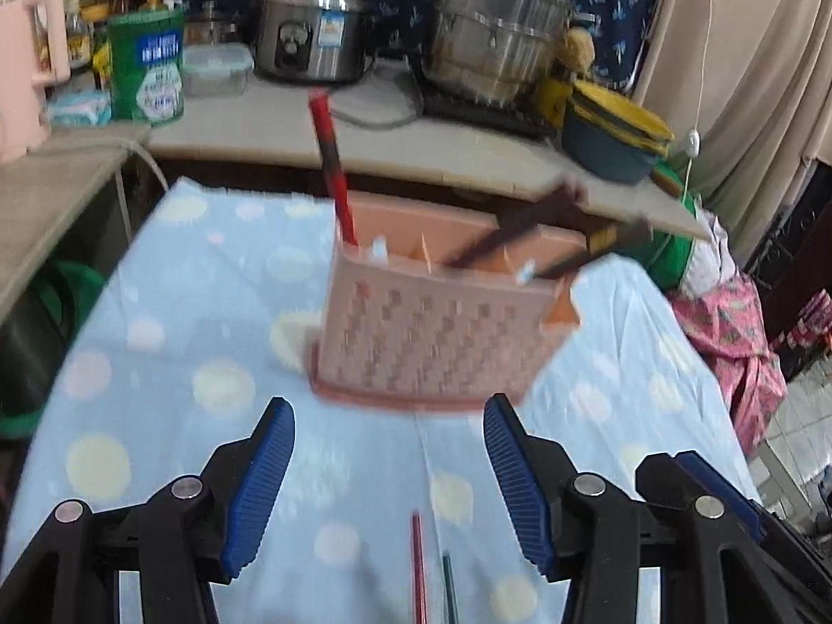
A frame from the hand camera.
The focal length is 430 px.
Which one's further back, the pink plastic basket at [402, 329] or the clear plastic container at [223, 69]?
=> The clear plastic container.
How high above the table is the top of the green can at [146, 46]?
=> Around 176 mm.
